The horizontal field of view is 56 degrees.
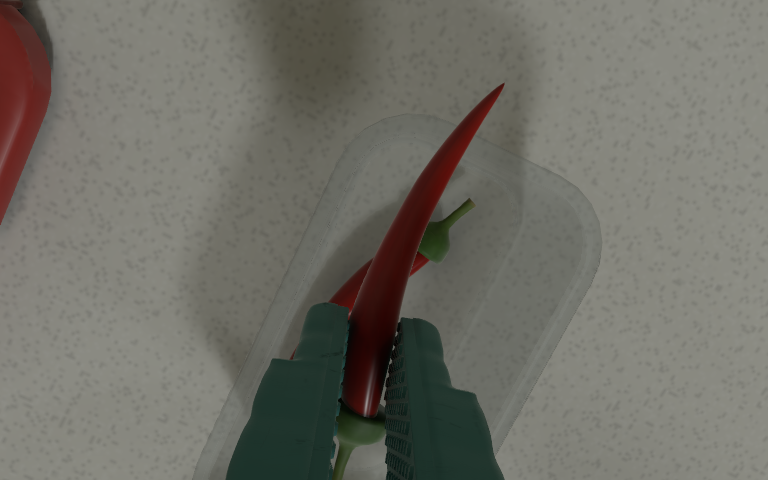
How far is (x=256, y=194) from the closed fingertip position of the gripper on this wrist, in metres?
0.10

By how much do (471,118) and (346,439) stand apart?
0.09m

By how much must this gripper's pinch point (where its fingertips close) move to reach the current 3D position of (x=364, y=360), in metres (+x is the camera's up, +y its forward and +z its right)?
(0.000, -0.016, 0.000)

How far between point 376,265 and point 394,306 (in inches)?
0.46

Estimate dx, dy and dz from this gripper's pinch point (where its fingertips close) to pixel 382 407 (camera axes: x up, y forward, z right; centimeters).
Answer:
(-1.7, 0.1, 0.4)

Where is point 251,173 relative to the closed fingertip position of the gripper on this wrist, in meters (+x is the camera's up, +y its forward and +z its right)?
(0.057, 0.071, -0.046)

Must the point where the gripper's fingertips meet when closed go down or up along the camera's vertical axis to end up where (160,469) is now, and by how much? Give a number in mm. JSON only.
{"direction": "down", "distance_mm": 65}

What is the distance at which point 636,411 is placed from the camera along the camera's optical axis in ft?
1.02

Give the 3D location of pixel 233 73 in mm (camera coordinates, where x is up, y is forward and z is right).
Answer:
(62, 268, -56)

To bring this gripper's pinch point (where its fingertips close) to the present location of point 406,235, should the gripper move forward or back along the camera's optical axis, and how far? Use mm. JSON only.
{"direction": "back", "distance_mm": 20}

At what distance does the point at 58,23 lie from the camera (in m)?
0.26

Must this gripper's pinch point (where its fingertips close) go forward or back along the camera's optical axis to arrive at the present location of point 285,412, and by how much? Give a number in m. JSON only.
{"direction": "back", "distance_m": 0.072}

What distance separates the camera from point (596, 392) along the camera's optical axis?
0.31 metres

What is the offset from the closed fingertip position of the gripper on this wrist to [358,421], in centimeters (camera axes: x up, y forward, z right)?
(-1.7, -1.2, -0.2)

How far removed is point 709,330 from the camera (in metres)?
0.30

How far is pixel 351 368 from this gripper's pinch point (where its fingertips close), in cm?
1.4

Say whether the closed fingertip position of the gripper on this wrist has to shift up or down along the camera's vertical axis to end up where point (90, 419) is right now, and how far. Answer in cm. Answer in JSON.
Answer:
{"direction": "down", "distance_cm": 4.2}

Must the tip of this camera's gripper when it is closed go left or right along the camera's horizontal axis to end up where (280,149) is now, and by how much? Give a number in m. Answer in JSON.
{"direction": "left", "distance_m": 0.035}

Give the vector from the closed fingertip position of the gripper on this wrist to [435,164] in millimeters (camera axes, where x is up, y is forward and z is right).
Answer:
(51, -19, 18)
